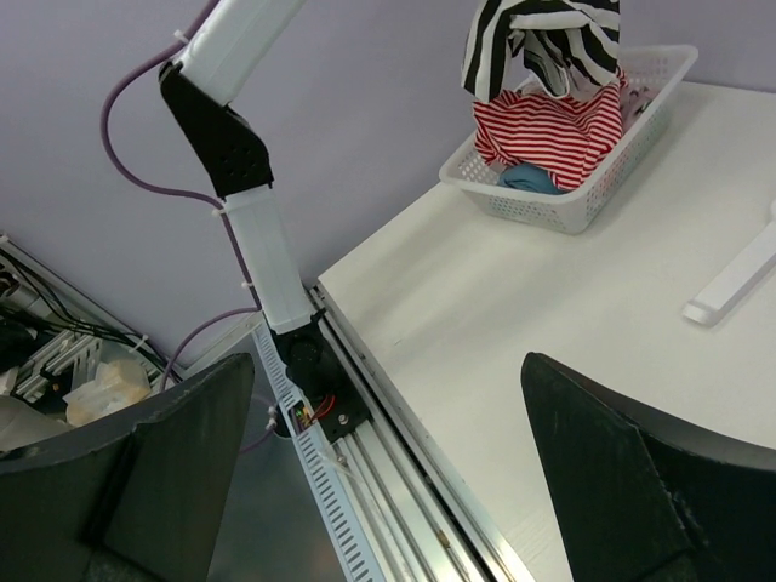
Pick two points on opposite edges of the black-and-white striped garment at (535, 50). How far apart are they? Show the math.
Actual size ≈ 17.7 cm
Edge pixels: (466, 50), (617, 50)
Size in pixels = 617 - 466 = 151 px
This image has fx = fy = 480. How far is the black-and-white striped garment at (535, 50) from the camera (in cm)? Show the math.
Distance = focal length × actual size / size in pixels = 480 × 17.7 / 151 = 56.3 cm
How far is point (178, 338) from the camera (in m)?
0.904
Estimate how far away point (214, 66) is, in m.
0.430
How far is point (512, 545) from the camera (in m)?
0.466
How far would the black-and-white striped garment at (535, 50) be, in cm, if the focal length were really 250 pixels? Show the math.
Distance = focal length × actual size / size in pixels = 250 × 17.7 / 151 = 29.3 cm
